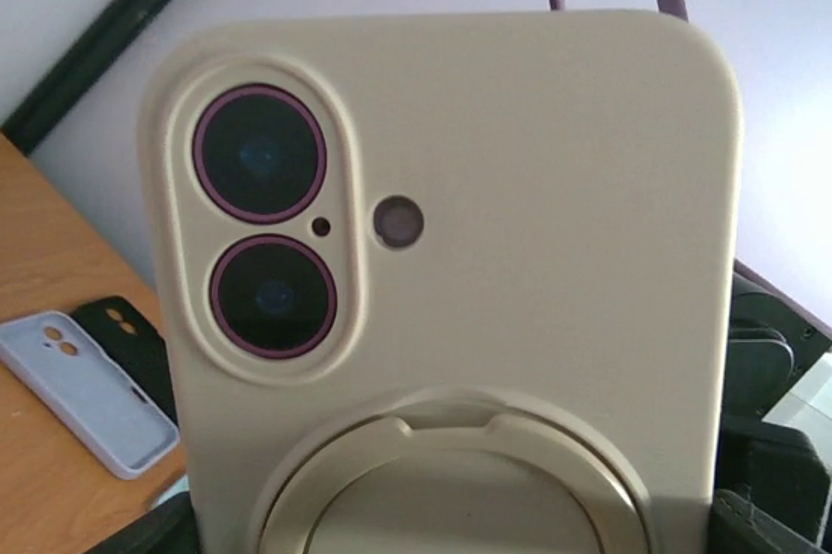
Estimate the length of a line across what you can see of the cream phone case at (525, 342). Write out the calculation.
Physical size ≈ 6.7 cm
Opposite edges: (168, 342), (723, 342)
Size in the image = 723 − 168 = 555 px
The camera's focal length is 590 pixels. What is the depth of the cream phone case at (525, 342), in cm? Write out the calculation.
Distance = focal length × physical size / size in the image = 590 × 6.7 / 555 = 7.1 cm
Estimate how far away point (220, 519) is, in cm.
7.7
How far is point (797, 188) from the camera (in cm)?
62.1
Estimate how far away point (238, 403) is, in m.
0.072
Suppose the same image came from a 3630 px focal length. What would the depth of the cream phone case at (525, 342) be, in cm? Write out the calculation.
Distance = focal length × physical size / size in the image = 3630 × 6.7 / 555 = 43.8 cm
